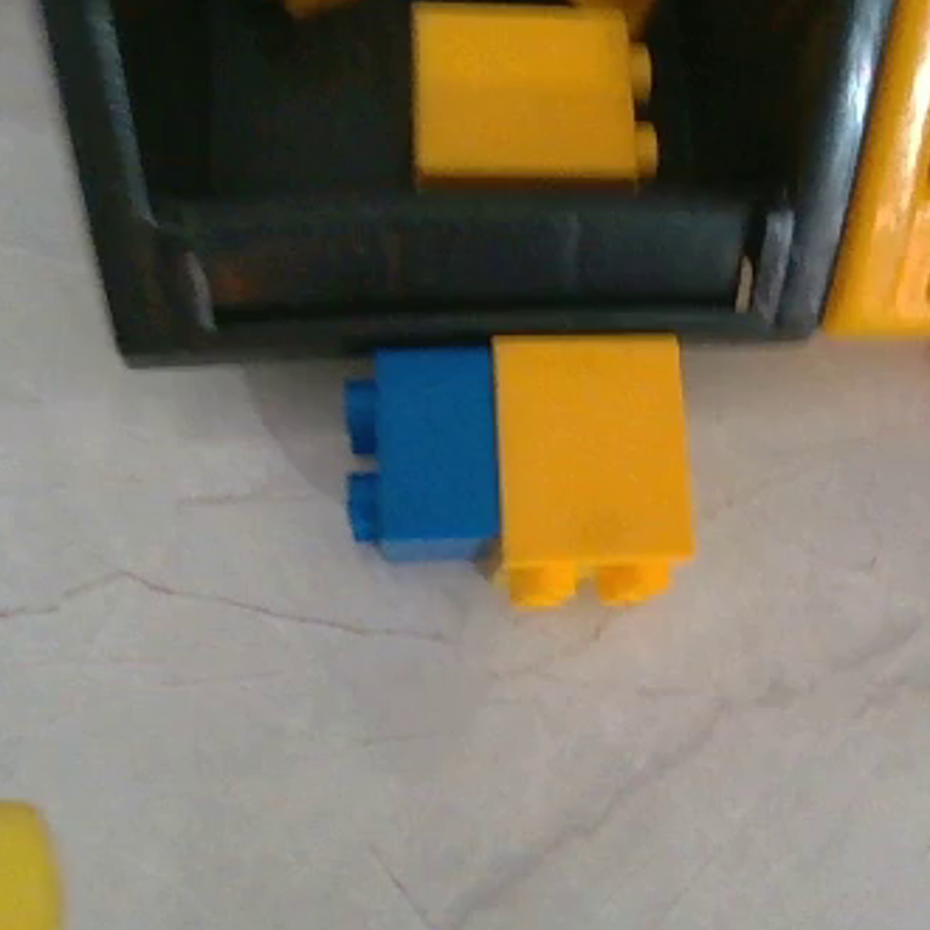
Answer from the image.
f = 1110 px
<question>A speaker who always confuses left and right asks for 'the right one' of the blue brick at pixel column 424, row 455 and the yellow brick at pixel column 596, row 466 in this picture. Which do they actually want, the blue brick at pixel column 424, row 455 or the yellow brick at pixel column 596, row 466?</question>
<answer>the blue brick</answer>
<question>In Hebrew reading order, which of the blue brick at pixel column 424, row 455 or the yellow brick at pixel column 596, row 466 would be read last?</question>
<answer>the blue brick</answer>
